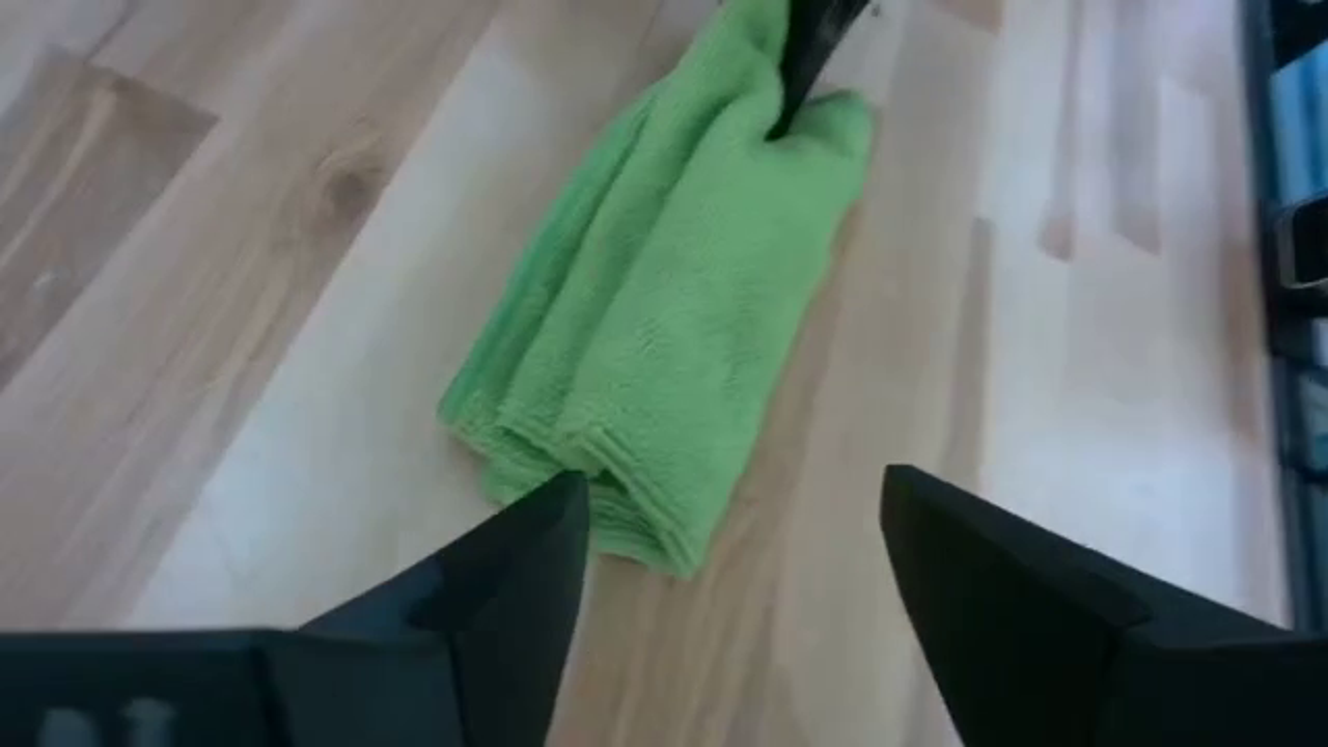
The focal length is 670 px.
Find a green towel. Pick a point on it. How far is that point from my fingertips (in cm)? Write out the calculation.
Where the fingertips would meet: pixel (732, 498), depth ~ 11.0 cm
Green towel: pixel (615, 382), depth ~ 14.2 cm
Forward = object depth - fingertip depth = 14.2 - 11.0 = 3.2 cm
Right of the fingertips ~ -2.2 cm
Down from the fingertips ~ -1.9 cm
Total distance = sqrt(forward**2 + right**2 + down**2) = sqrt(3.2**2 + (-2.2)**2 + (-1.9)**2) = 4.3 cm
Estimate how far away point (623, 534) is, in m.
0.158
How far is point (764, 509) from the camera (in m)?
0.188
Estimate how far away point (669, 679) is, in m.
0.165
